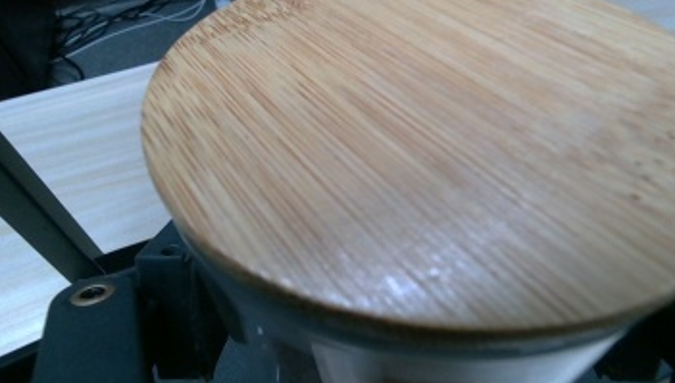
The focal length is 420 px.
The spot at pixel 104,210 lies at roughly 0.19 m from the camera.
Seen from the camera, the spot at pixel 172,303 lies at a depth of 0.08 m.
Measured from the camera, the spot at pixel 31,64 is 1.39 m away.
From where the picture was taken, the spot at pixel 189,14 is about 1.71 m away.
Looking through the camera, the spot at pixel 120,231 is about 0.18 m away.
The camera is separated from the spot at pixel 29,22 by 1.46 m.
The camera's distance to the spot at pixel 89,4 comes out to 1.78 m.
